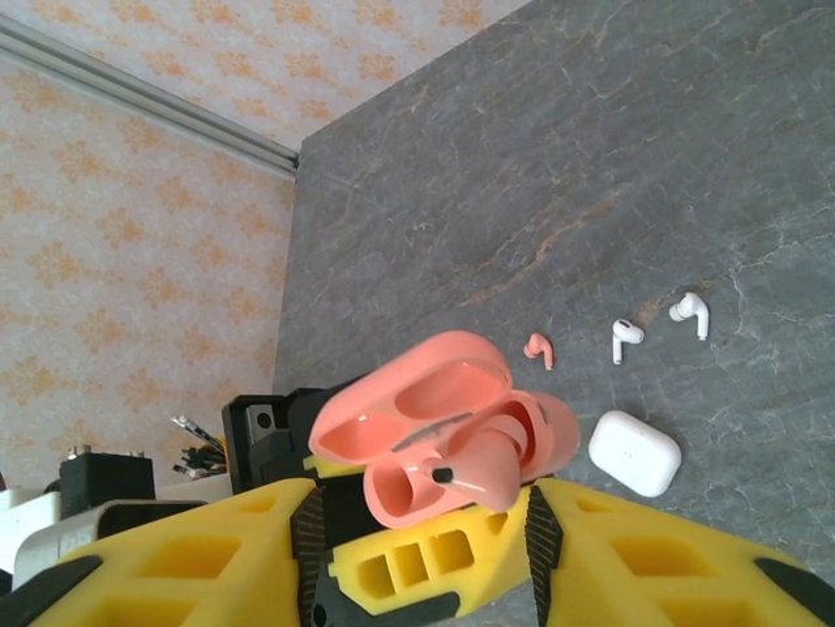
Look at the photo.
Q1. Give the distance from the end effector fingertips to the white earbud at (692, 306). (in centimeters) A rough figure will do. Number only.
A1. 32

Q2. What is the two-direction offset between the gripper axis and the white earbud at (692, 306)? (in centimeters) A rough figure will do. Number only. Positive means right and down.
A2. 18, 8

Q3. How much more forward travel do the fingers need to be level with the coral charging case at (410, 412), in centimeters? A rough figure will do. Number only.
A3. 3

